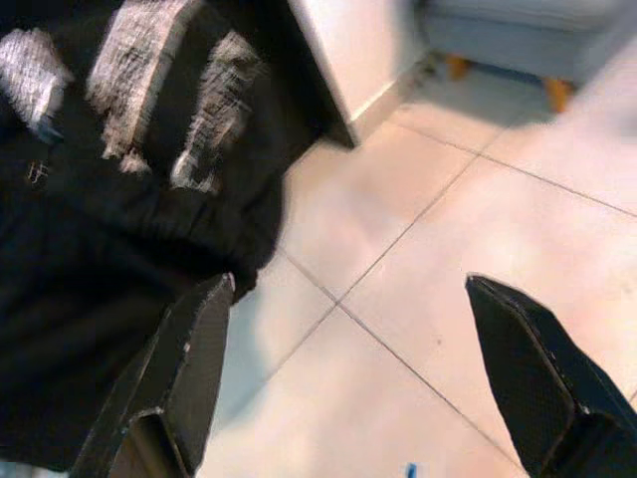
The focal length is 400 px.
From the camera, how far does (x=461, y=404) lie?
0.753 m

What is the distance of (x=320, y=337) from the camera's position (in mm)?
927

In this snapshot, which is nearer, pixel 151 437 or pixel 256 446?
pixel 151 437

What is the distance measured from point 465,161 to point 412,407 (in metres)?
0.606

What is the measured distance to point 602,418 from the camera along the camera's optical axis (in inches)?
2.54

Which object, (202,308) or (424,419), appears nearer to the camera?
(202,308)

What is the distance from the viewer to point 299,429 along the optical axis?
2.730 feet

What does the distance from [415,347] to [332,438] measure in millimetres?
246

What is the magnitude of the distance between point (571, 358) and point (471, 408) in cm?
76.8

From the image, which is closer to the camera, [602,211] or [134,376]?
[134,376]

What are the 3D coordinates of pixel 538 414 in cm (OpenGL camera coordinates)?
(4.3, -3.5, -7.8)

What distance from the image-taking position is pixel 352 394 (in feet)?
2.726

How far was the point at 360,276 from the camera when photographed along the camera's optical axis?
970 millimetres

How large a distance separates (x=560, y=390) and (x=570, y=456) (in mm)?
12

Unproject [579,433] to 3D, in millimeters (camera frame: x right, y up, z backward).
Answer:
(44, -33, -68)

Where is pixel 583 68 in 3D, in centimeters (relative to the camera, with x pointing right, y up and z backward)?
(58.9, 37.1, -89.4)

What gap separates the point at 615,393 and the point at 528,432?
0.020m

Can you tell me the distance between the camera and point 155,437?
0.066 m

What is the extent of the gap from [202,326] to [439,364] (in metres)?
0.800

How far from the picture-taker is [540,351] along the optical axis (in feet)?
0.252

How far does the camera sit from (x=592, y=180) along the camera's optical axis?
86.2cm
